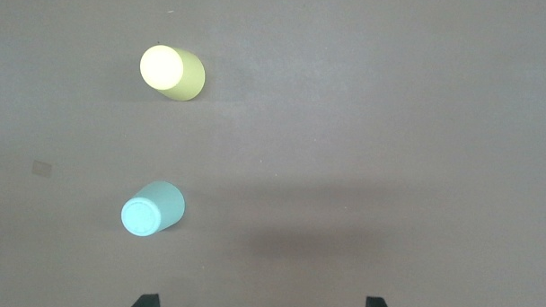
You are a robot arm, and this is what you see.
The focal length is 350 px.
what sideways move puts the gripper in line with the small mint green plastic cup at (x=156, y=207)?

Best guess: 17.0 centimeters left.

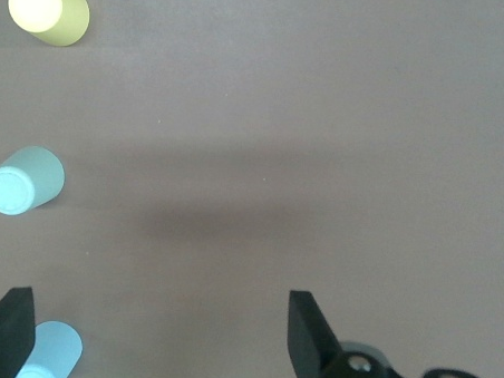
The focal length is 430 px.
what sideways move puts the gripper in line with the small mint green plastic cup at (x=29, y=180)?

Best guess: 17.0 centimeters left.

